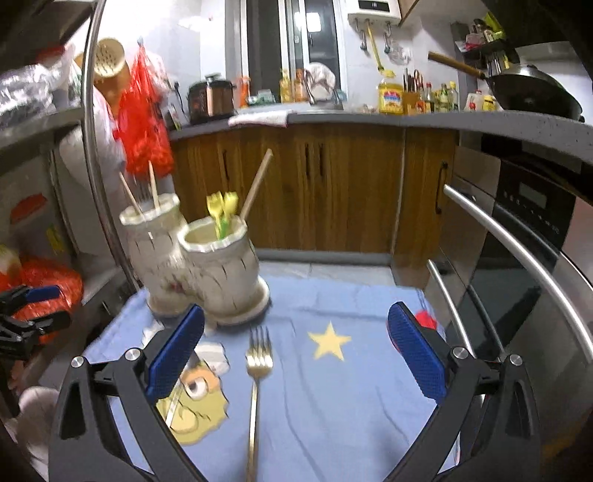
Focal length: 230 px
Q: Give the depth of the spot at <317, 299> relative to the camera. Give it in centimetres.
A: 30.1 cm.
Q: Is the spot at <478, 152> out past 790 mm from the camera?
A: No.
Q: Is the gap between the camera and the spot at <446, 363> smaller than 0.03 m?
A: No.
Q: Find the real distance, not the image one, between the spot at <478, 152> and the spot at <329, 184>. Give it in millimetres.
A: 736 mm.
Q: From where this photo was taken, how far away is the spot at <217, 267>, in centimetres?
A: 22.4 cm.
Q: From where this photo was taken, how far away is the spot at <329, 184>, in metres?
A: 1.026 m.
